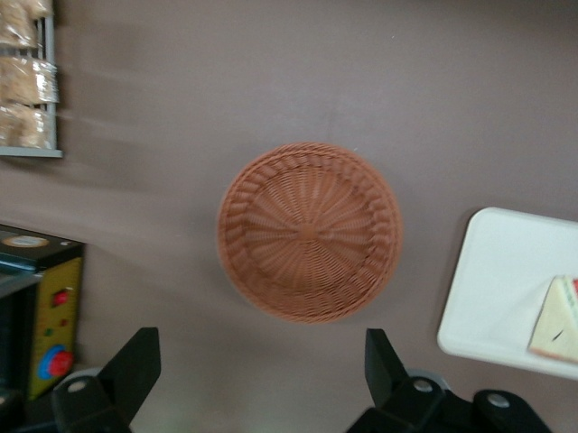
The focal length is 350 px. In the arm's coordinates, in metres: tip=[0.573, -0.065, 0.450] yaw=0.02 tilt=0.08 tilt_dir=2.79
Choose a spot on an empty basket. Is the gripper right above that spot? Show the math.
Empty basket: at (308, 230)
Where the gripper would land: (302, 216)
Error right in the image: about 0.010 m
Error up in the image: about -0.023 m
Image right, in the arm's axes = (cos(yaw), sin(yaw)) = (cos(0.02), sin(0.02)) = (1.000, 0.020)
Image up, in the arm's axes = (-sin(yaw), cos(yaw)) = (-0.020, 1.000)
Move = error right * image right + error up * image up = 0.010 * (1.000, 0.020) + (-0.023) * (-0.020, 1.000) = (0.010, -0.023) m
Goal = tip + move = (0.573, -0.065) + (0.010, -0.023) = (0.583, -0.088) m
Length of the move = sqrt(0.010^2 + (-0.023)^2) = 0.025 m
Lined up (within 0.02 m)? 0.025 >= 0.02, so no
